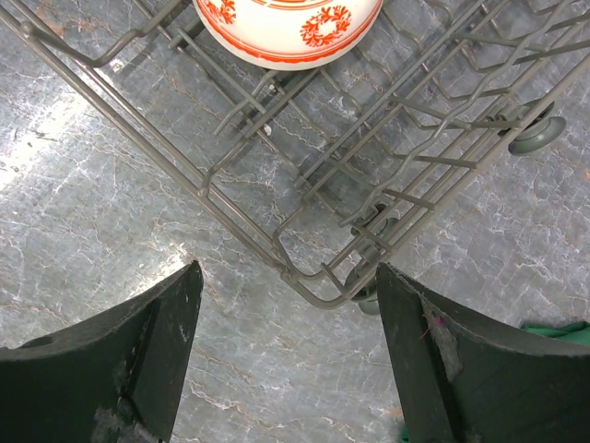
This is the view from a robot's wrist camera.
What's the distance between the gripper's fingertips and the bowl near (287, 28)? [cm] -> 12.0
